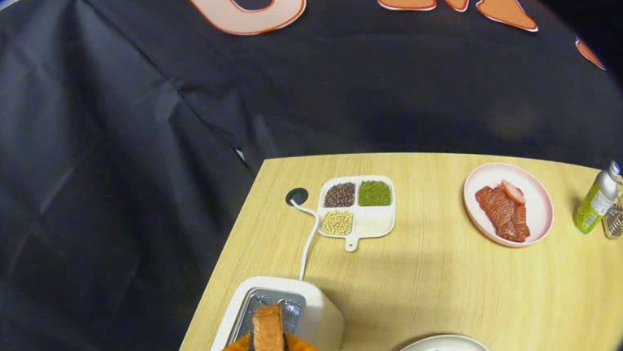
Question: So how much further back is pixel <413, 145> than pixel <303, 196>, then? Answer in millimetres. Roughly is fine. Tell me briefly.
Answer: 96 millimetres more distance.

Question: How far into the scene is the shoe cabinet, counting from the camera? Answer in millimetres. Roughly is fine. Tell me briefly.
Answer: I can't see the shoe cabinet here.

Question: Find a wooden table. Give the pixel, then the depth in millimetres.
Answer: <441, 275>, 384 millimetres

Question: Identify the one closer to the camera: pixel <387, 275> or the white toaster. Tell me briefly.
Answer: The closer one is the white toaster.

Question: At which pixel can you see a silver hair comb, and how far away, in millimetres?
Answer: This image doesn't seem to have a silver hair comb in it.

